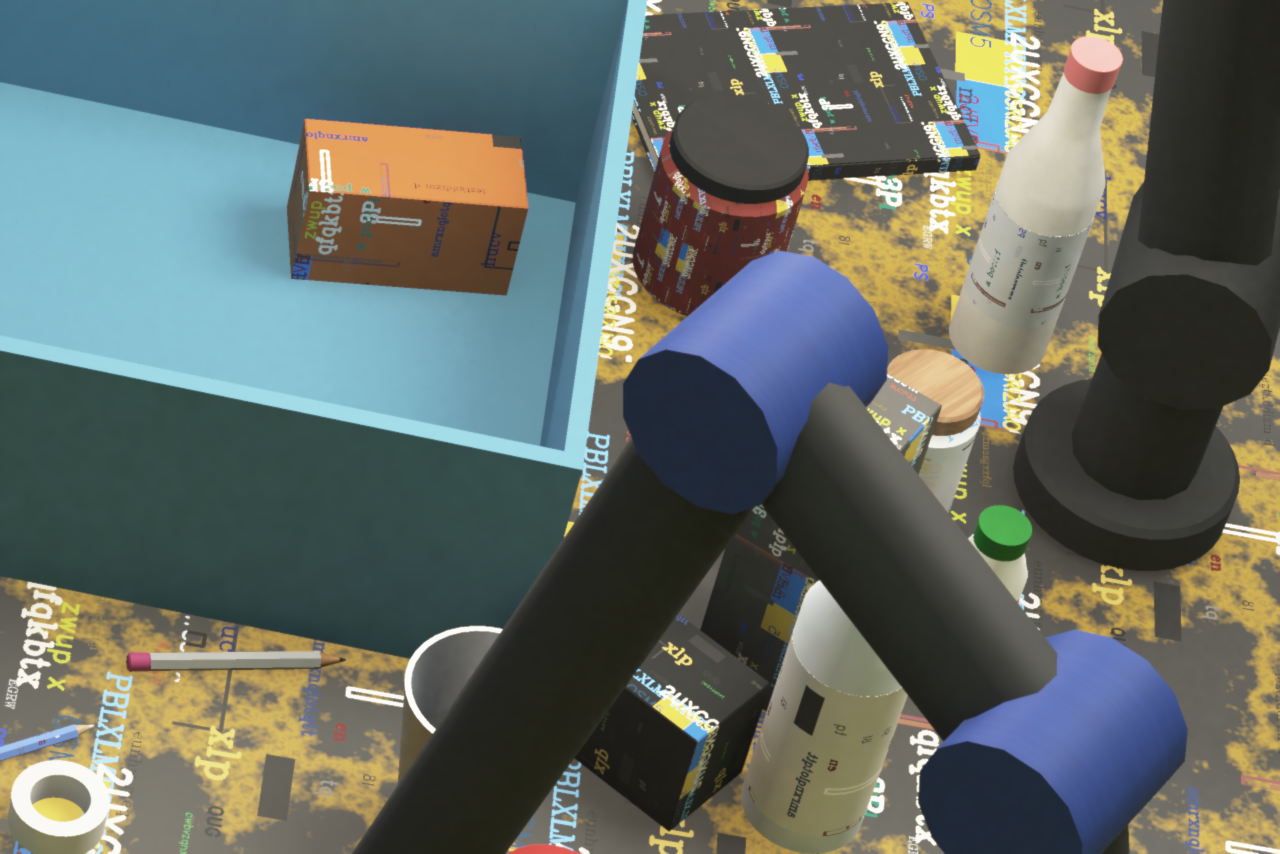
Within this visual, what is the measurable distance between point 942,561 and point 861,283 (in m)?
1.037

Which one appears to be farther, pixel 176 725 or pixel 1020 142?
pixel 1020 142

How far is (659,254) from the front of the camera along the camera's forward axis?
295.7cm

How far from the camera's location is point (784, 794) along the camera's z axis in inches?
105.51

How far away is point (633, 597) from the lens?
2.129 metres

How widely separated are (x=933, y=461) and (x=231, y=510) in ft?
1.299

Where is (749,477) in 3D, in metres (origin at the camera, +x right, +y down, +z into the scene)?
(0.044, 0.020, 2.023)

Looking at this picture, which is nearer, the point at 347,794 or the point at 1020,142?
the point at 347,794

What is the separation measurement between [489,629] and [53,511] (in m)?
0.254

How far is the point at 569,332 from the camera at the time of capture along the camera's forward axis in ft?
9.236

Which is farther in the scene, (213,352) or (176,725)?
(213,352)

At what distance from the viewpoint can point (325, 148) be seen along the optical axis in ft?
9.540

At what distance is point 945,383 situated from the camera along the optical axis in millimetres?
2785

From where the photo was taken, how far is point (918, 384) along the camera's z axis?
278.0 cm

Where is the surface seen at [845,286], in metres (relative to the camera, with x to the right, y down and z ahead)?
(0.084, -0.057, 2.050)

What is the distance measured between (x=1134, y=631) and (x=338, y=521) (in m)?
0.489

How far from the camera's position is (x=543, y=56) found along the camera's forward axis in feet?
9.674
